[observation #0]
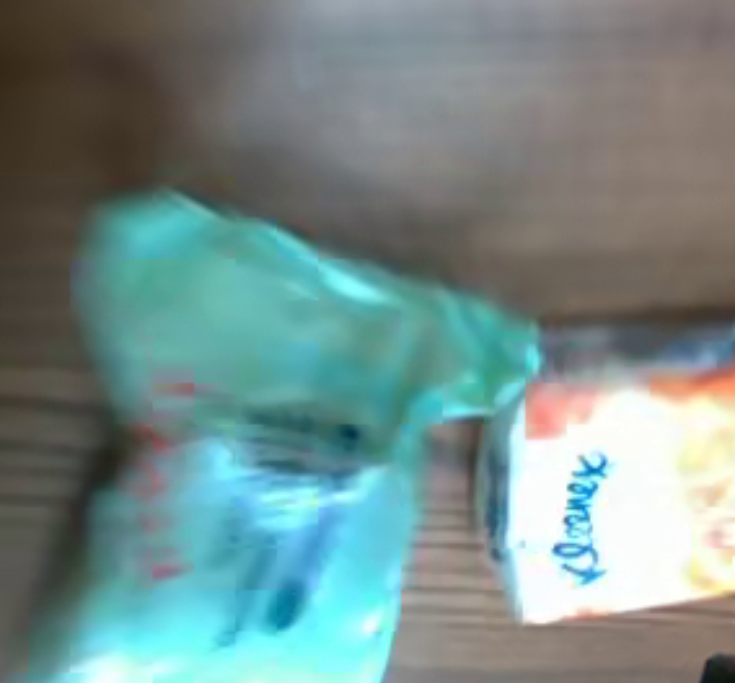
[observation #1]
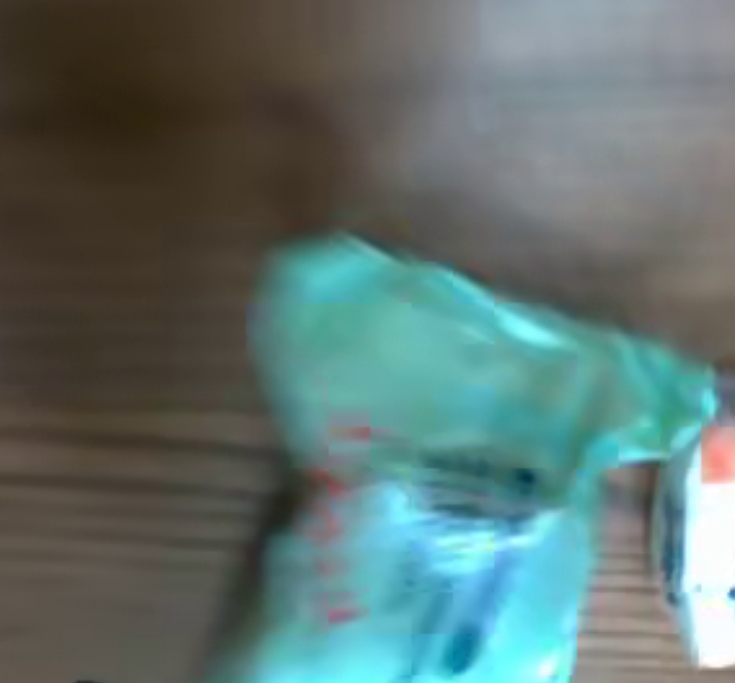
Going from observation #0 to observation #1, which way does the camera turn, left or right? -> Left
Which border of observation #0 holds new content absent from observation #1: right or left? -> Right
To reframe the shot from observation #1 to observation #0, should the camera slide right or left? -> Right
